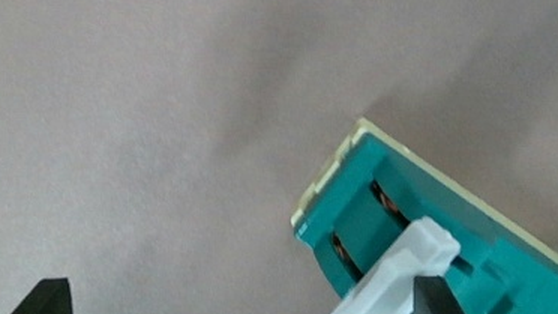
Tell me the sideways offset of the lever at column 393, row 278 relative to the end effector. 1.7 inches right.
